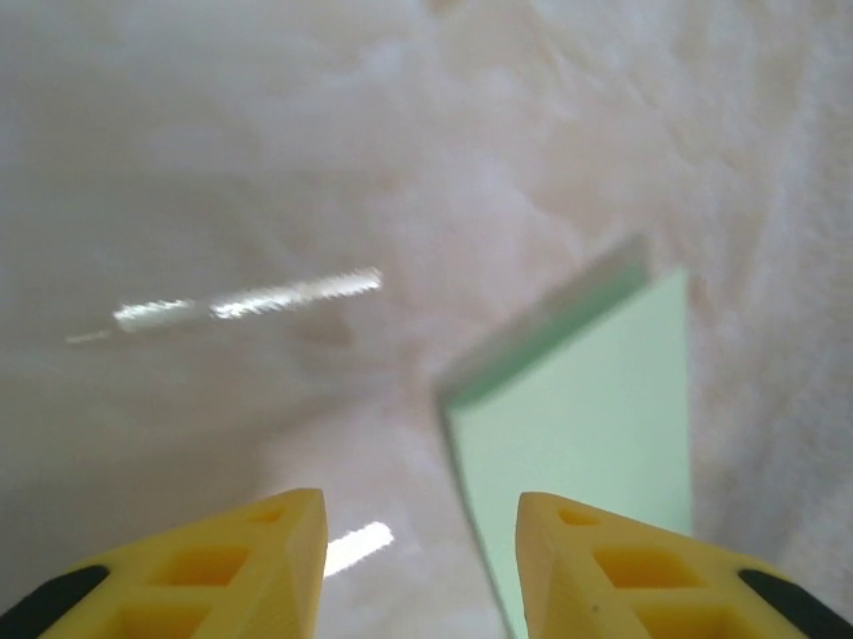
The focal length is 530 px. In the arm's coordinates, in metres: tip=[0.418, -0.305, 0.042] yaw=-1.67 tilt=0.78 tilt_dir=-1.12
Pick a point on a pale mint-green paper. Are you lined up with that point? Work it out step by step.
Pale mint-green paper: at (588, 426)
Where the gripper would land if it went straight down: (353, 478)
Error right in the picture ≈ 0.084 m
Error up in the picture ≈ -0.003 m
Picture right, in the arm's axes = (cos(yaw), sin(yaw)) = (cos(-1.67), sin(-1.67)) = (-0.099, -0.995)
Picture up, in the arm's axes = (-sin(yaw), cos(yaw)) = (0.995, -0.099)
Move = error right × picture right + error up × picture up = 0.084 × (-0.099, -0.995) + (-0.003) × (0.995, -0.099) = (-0.011, -0.083) m
Goal = tip + move = (0.418, -0.305) + (-0.011, -0.083) = (0.407, -0.388) m
Length of the move = √((-0.011)² + (-0.083)²) = 0.084 m
Lined up (within 0.02 m)? 0.084 ≥ 0.02, so no
